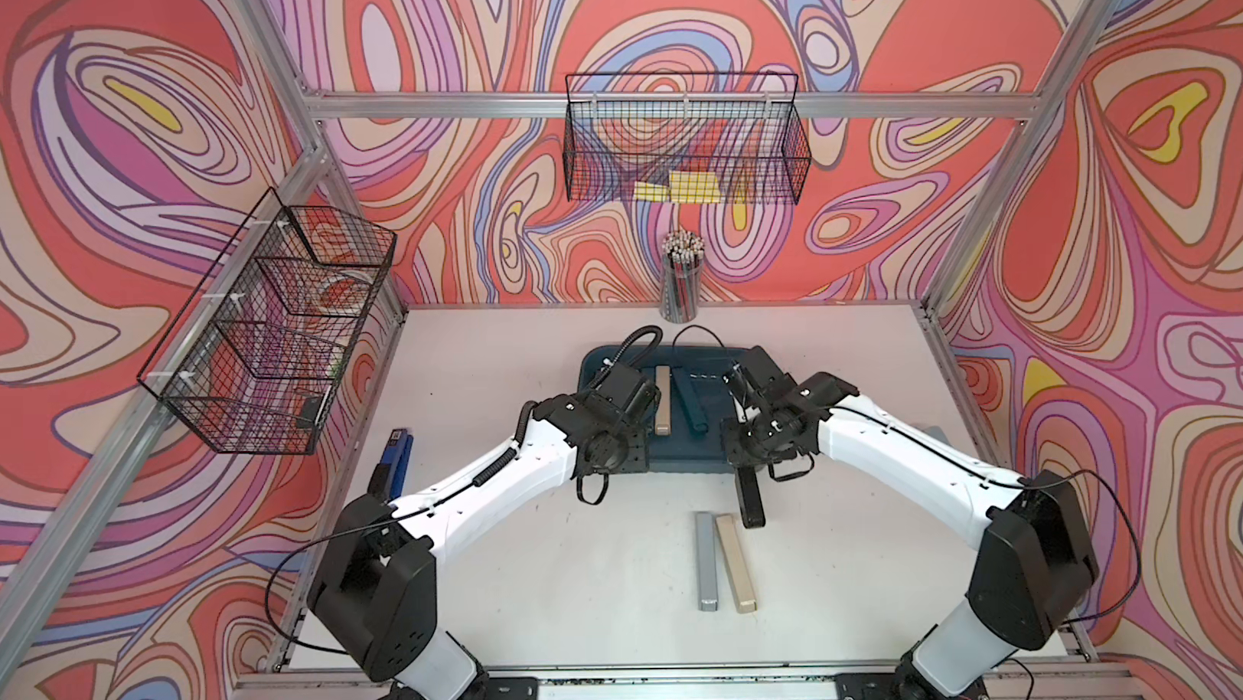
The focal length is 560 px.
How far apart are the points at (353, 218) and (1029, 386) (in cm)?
114.6
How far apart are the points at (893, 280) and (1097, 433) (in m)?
0.52
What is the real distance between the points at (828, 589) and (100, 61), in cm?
111.1
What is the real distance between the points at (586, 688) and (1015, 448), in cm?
83.8
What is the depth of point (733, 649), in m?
0.80
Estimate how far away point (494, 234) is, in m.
1.13
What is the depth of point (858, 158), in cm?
101.3
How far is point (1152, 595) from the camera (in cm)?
73.1
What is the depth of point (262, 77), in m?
0.83
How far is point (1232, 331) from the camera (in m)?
0.64
